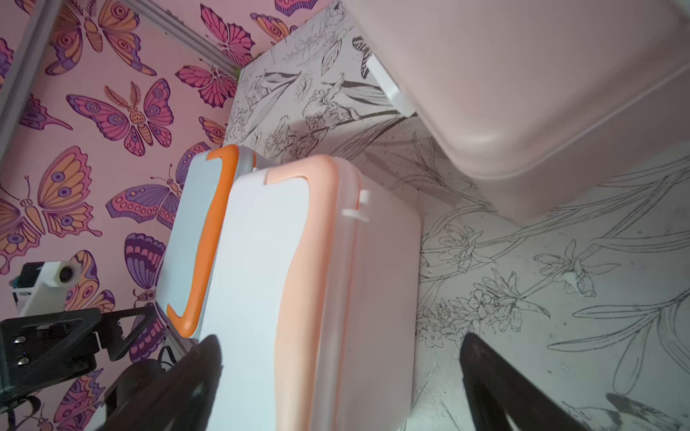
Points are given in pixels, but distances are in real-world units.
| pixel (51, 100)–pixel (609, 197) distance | 93 centimetres |
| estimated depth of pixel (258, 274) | 19 centimetres |
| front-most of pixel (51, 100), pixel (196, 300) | Pixel (196, 300) |
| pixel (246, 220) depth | 22 centimetres |
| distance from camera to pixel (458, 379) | 22 centimetres |
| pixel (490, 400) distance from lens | 8 centimetres |
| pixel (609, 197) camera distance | 18 centimetres |
